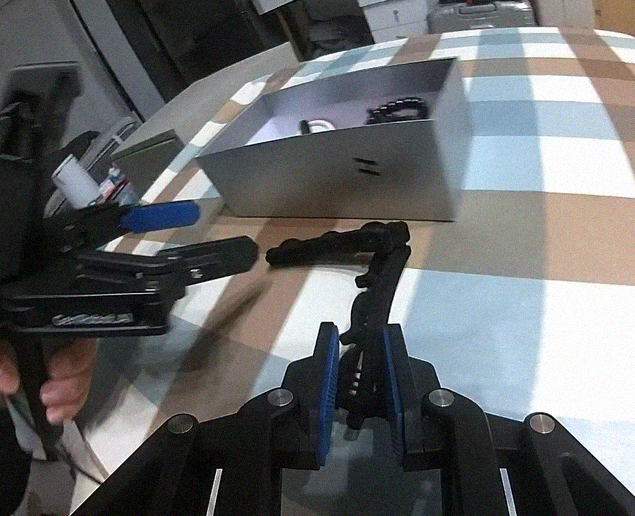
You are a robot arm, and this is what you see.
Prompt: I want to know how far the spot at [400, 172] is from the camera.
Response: 0.162 m

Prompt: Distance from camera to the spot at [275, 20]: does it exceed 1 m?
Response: Yes

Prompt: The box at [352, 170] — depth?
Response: 0.176 m

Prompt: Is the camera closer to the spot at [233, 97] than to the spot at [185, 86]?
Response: Yes

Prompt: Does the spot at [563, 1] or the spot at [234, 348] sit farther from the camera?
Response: The spot at [563, 1]

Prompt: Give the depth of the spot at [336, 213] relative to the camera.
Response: 0.212 m

